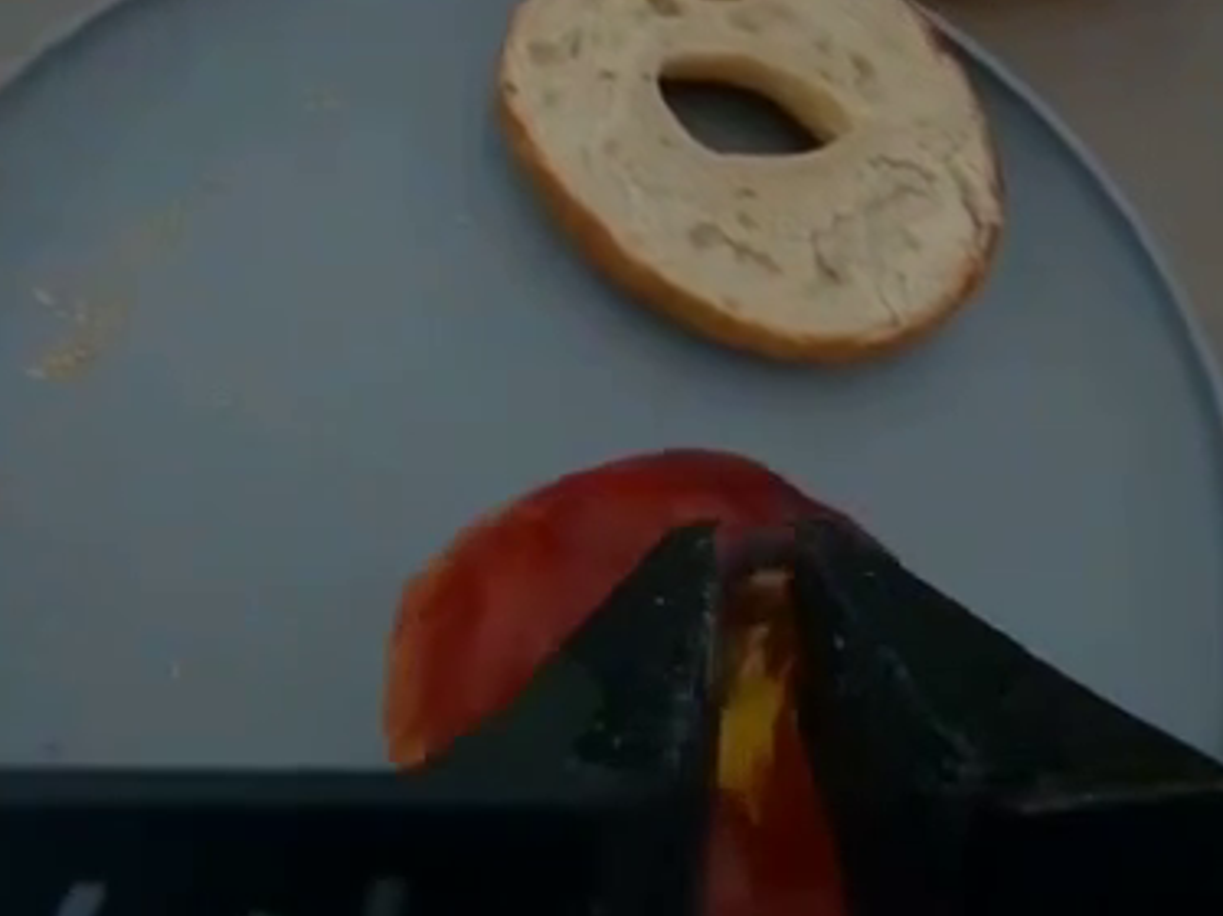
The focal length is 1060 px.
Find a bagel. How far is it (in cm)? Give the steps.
Location: (812, 253)
Edges: (514, 16), (990, 255)
Size in pixels = √((990 − 514)² + (255 − 16)²) = 533 px
Actual size ≈ 11.2 cm
Distance = focal length × actual size ÷ size in pixels = 1060 × 11.2 ÷ 533 = 22.3 cm
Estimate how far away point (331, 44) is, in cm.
23.0
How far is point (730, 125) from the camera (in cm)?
23.5
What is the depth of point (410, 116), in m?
0.228
